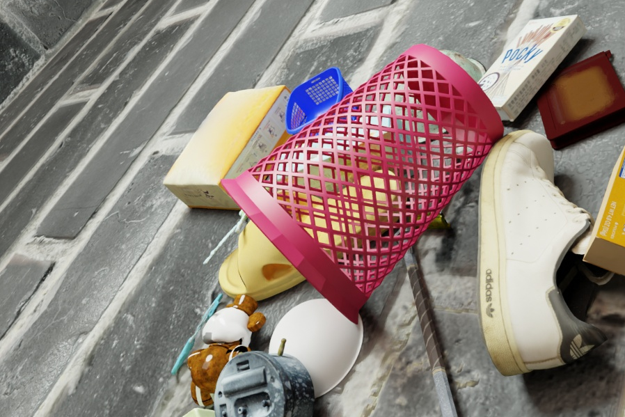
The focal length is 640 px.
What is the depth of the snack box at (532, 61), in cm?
74.5
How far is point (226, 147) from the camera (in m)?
0.93
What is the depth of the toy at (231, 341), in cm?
68.8
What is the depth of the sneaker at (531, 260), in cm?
53.3
